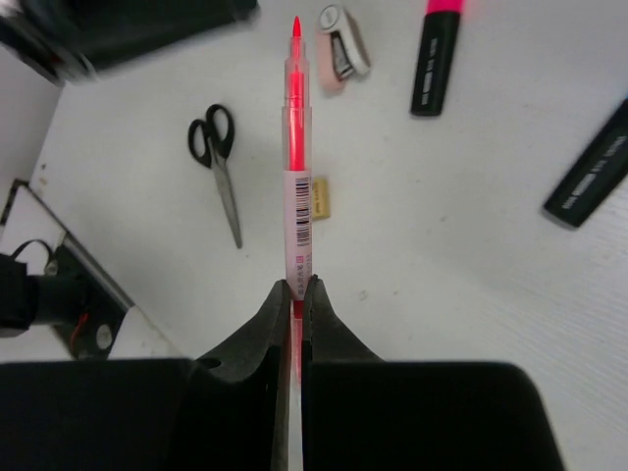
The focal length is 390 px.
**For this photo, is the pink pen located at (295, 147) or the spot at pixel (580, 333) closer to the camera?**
pink pen located at (295, 147)

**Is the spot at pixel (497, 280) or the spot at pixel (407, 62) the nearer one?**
spot at pixel (497, 280)

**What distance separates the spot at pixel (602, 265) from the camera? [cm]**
22.2

